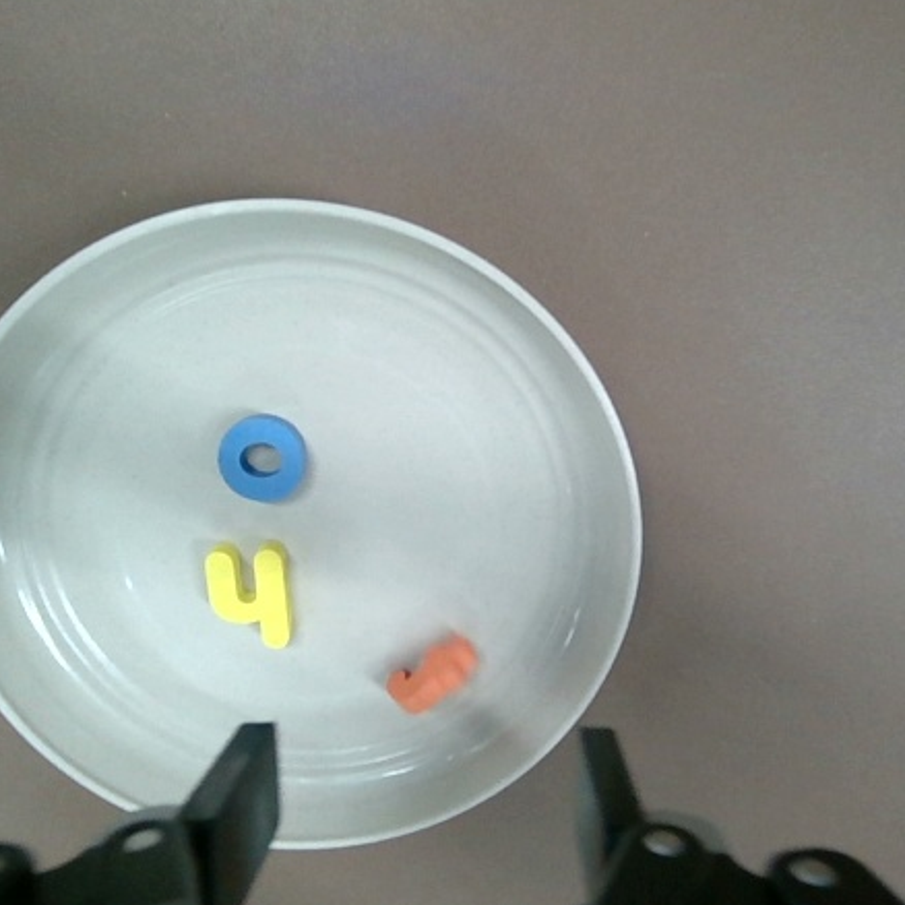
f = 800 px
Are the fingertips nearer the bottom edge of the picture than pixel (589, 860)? no
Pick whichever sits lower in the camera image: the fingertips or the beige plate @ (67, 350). the fingertips
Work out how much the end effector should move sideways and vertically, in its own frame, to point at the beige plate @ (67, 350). 103 millimetres left, 87 millimetres up
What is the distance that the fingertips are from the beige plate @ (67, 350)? 150 millimetres
